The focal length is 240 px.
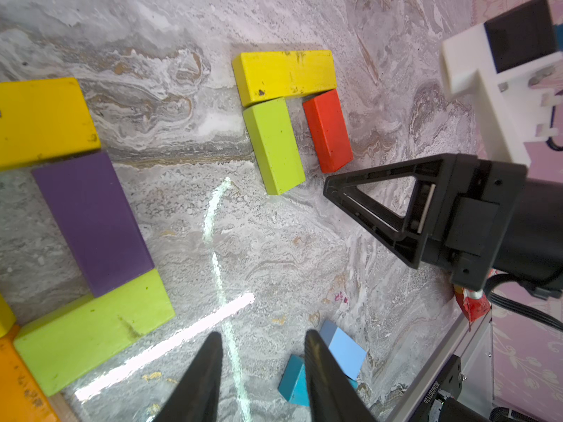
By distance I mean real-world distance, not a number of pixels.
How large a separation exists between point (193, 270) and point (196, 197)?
0.045m

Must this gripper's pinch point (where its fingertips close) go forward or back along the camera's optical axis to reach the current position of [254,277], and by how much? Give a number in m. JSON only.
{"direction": "forward", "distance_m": 0.085}

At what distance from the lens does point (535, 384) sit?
56.9cm

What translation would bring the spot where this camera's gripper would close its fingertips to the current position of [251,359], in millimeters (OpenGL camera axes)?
(-16, -58, -87)

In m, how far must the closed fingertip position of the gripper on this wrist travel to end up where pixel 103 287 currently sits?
0.081

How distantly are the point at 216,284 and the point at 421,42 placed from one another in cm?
37.4

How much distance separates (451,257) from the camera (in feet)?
0.510

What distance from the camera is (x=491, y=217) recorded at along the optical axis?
128mm

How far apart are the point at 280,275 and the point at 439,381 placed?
1.256ft

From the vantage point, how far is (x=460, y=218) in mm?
134

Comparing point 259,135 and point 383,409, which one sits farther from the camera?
point 383,409

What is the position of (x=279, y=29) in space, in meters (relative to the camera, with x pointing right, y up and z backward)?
(-0.002, 0.132, -0.182)

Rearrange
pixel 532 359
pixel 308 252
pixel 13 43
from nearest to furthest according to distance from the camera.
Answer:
pixel 13 43
pixel 308 252
pixel 532 359

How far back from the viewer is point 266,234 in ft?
0.609

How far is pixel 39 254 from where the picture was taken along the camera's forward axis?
0.341ft

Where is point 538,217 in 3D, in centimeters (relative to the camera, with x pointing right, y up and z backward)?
(13.6, -0.3, -13.7)

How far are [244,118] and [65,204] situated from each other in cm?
11.4

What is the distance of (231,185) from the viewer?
164 mm

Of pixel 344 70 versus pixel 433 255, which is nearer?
pixel 433 255

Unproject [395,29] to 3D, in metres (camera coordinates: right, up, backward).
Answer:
(0.130, 0.196, -0.281)

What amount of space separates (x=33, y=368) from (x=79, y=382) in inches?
1.16

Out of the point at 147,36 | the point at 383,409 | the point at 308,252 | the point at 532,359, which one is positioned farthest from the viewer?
the point at 532,359

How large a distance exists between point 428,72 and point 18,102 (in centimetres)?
41.7

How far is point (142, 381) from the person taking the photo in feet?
0.444

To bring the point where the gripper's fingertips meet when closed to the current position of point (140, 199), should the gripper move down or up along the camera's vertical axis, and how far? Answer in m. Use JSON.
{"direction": "up", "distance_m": 0.055}

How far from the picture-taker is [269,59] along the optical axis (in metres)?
0.161

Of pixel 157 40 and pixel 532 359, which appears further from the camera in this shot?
pixel 532 359
